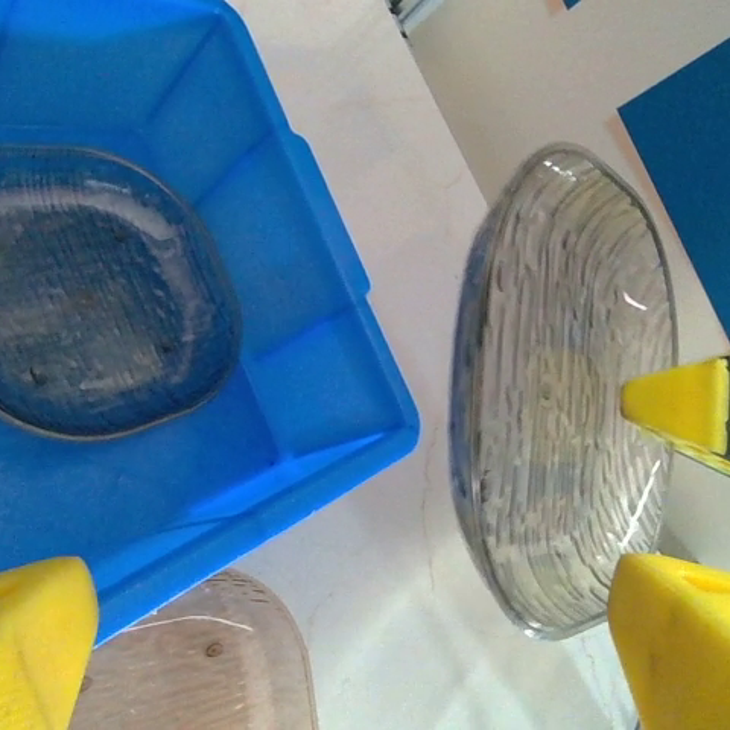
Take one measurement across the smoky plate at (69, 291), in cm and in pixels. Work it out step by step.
True size ≈ 14.0 cm
Opposite edges: (15, 146), (130, 432)
Size in the image = sqrt((130 - 15)^2 + (432 - 146)^2) = 308 px
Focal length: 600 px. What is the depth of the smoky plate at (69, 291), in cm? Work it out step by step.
Distance from the camera = focal length * true size / size in the image = 600 * 14.0 / 308 = 27.3 cm
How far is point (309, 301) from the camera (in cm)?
30.0
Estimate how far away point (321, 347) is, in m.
0.302
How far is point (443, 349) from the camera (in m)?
0.487
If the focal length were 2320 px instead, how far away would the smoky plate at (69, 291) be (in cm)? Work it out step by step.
Distance from the camera = focal length * true size / size in the image = 2320 * 14.0 / 308 = 105.5 cm
